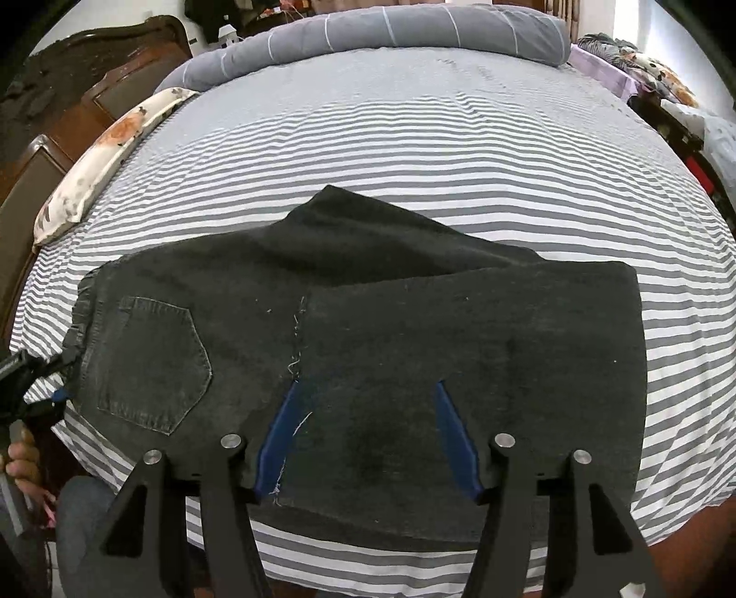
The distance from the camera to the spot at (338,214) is 21.7 centimetres.
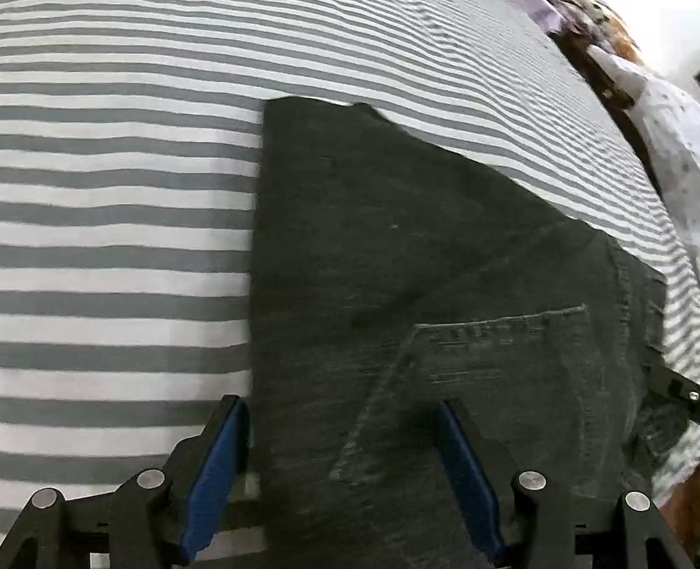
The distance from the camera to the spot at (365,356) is 11.7 centimetres.
